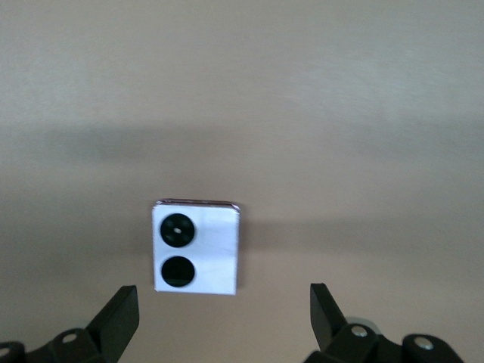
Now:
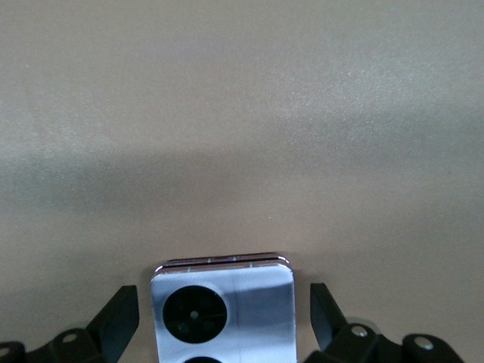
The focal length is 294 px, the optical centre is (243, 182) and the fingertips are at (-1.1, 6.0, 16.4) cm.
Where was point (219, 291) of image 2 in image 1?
[193, 219]
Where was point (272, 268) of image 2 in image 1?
[226, 210]
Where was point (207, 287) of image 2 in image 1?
[186, 216]
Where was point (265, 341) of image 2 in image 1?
[218, 252]
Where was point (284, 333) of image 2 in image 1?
[229, 250]
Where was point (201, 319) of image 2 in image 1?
[181, 233]
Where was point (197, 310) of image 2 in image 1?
[179, 228]
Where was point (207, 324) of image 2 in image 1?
[184, 237]
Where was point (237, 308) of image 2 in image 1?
[203, 230]
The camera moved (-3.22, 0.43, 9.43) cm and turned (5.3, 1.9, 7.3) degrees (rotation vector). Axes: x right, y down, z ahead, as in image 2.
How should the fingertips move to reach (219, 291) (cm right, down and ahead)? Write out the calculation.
In image 1: (193, 219)
Lens distortion: small
With the camera's turn undone = (193, 219) rotated by (-5.3, -1.9, -7.3) degrees = (189, 254)
Shift in y = 254 − 291 = -37 px
Pixels from centre = 254 − 182 = 72 px
Depth = (focal length × move down − pixels from centre × move ahead) ÷ shift = (294 × 0.43 − 72 × 9.43) ÷ (-37) = (126.42 − 678.96) ÷ (-37) = -552.54 ÷ (-37) = 14.9 cm
Right of the camera = (x − centre x) × depth ÷ focal length = (219 − 243) × 14.9 ÷ 294 = -1.2 cm
Down from the camera = (y − centre y) × depth ÷ focal length = (291 − 182) × 14.9 ÷ 294 = 5.5 cm
From the fingertips = (right, down, depth) − fingertips = (-1.2, 5.5, 14.9) − (-1.1, 6.0, 16.4) = (-0.1, -0.5, -1.5) cm
If I closed now, would that point be between the fingertips? yes
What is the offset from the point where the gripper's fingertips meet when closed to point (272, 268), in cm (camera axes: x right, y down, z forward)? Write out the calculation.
In image 1: (226, 210)
Lens distortion: small
With the camera's turn undone = (226, 210) rotated by (-5.3, -1.9, -7.3) degrees = (221, 240)
Shift in x = 221 − 272 = -51 px
Pixels from centre = 221 − 243 = -22 px
Depth = (focal length × move right − pixels from centre × move ahead) ÷ shift = (294 × (-3.22) − (-22) × 9.43) ÷ (-51) = (-946.68 − (-207.46)) ÷ (-51) = -739.22 ÷ (-51) = 14.5 cm
Right of the camera = (x − centre x) × depth ÷ focal length = (272 − 243) × 14.5 ÷ 294 = 1.4 cm
Down from the camera = (y − centre y) × depth ÷ focal length = (268 − 182) × 14.5 ÷ 294 = 4.2 cm
From the fingertips = (right, down, depth) − fingertips = (1.4, 4.2, 14.5) − (-1.1, 6.0, 16.4) = (2.5, -1.8, -1.9) cm
If I closed now, would that point be between the fingertips? no
